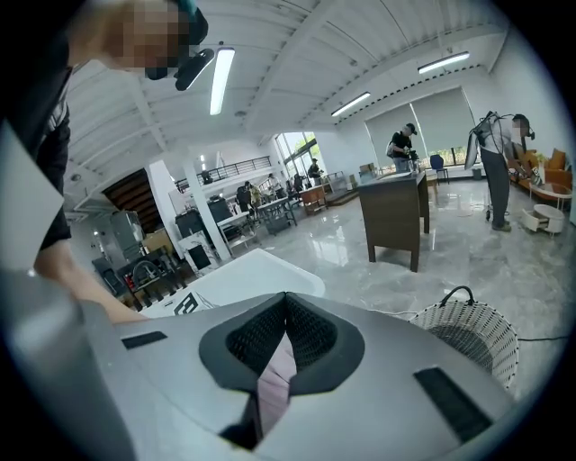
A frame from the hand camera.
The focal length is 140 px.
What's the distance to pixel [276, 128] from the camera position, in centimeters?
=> 337.7
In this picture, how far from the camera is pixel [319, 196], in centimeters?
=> 392.9
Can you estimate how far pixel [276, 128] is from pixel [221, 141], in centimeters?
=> 161.9
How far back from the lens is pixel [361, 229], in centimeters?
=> 202.1
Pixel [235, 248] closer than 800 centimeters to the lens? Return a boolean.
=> true
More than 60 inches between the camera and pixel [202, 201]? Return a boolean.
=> true
